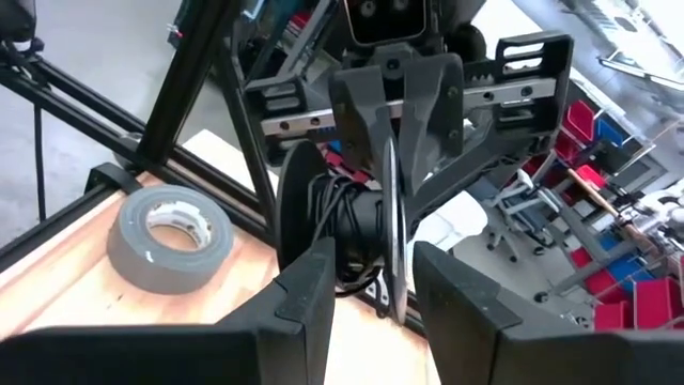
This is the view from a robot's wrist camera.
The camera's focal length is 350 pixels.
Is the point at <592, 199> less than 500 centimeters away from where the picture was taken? yes
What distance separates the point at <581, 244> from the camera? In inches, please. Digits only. 124.5
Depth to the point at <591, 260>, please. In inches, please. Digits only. 120.8
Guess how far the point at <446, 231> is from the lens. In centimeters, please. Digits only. 172.3
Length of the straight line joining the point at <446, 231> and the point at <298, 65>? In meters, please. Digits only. 1.607
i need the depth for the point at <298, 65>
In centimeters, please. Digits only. 251.1
